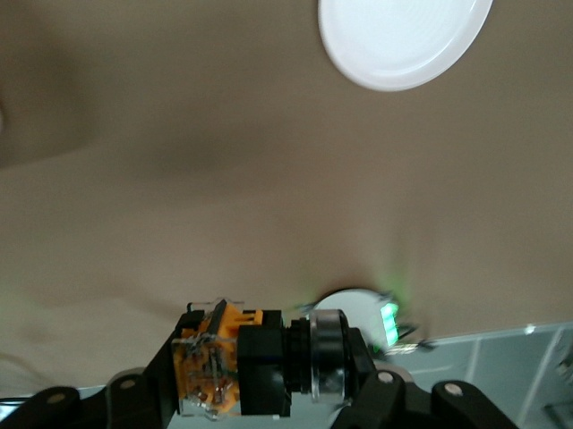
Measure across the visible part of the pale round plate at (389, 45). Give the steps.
True span ≈ 16.8 cm
Edge pixels: (324, 45), (469, 45)
Span in the image = 469 - 324 = 145 px
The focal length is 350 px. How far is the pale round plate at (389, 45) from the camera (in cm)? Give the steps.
Depth = focal length × true span / span in the image = 350 × 16.8 / 145 = 40.6 cm
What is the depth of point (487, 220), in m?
0.579
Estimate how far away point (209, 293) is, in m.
0.689
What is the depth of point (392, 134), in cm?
48.2
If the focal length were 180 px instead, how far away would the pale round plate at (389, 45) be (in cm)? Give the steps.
Depth = focal length × true span / span in the image = 180 × 16.8 / 145 = 20.9 cm
